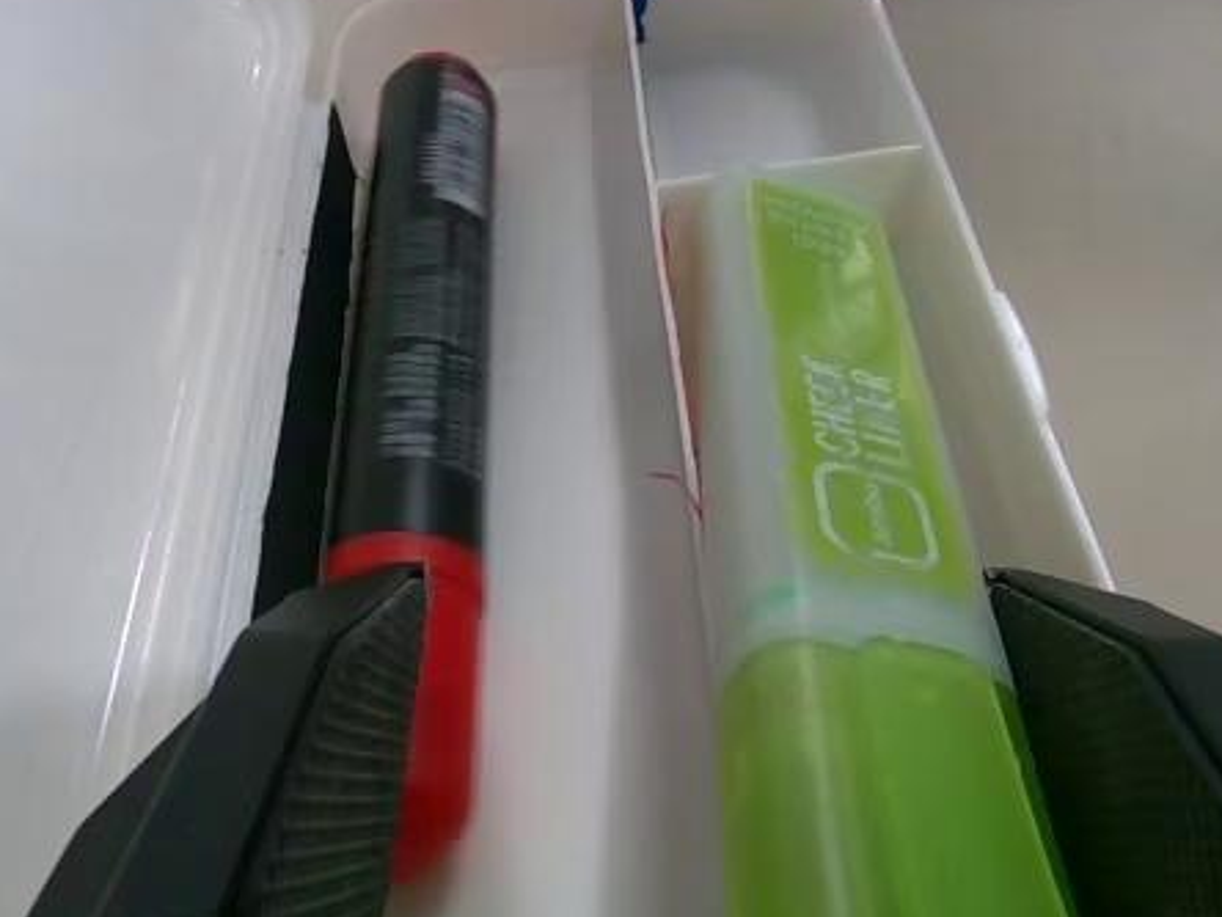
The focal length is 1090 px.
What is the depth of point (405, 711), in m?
0.097
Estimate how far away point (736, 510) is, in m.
0.100
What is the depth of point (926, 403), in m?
0.111
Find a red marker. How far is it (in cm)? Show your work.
Position in the image: (405, 491)
Endpoints: (342, 466), (482, 469)
Size in pixels = √((482 - 342)² + (469 - 466)²) = 140 px
Actual size ≈ 1.6 cm
Distance = focal length · actual size / size in pixels = 1090 · 1.6 / 140 = 12.5 cm
